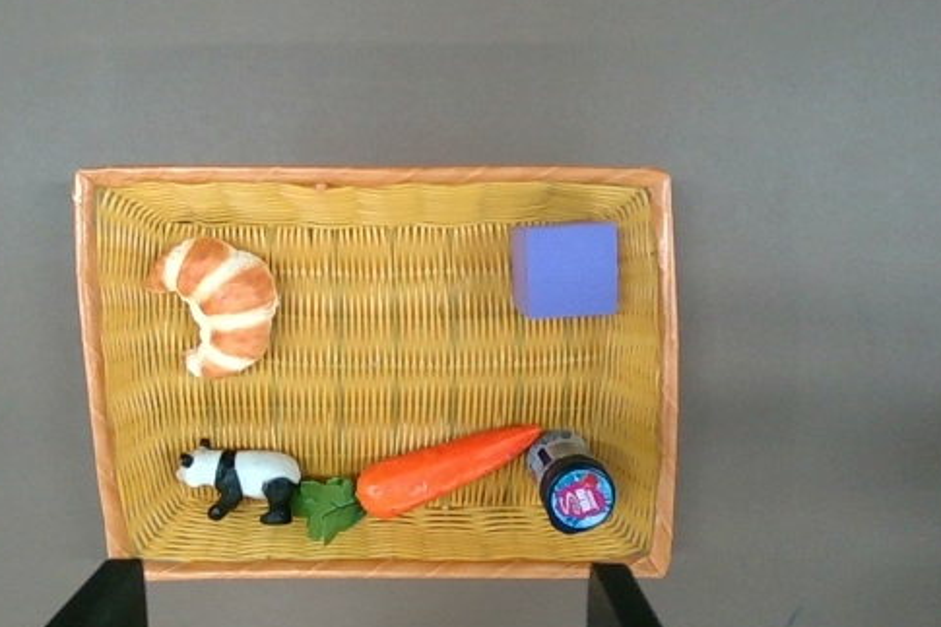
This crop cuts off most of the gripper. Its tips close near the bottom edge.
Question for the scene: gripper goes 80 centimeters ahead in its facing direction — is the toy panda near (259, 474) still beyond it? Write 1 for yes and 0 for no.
0
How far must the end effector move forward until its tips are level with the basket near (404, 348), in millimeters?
405 millimeters
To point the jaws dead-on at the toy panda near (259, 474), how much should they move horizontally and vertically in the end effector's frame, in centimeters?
Left: 10.3 centimeters; down: 8.1 centimeters
